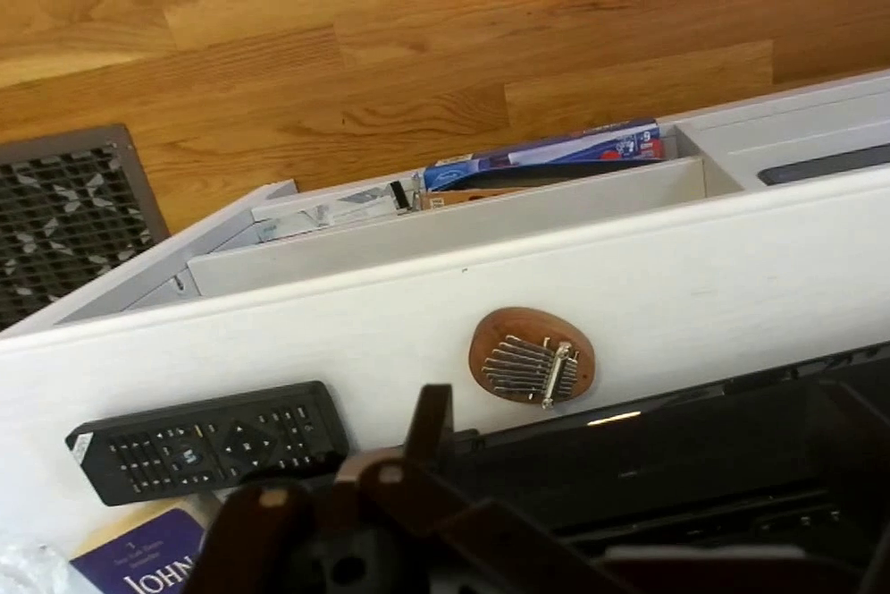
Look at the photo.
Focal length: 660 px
Viewed from the camera, which direction does the speaker bar move if it trades places with the remote: left or right?
left
Is it false or true that the speaker bar lies on the side of the remote opposite the left?
true
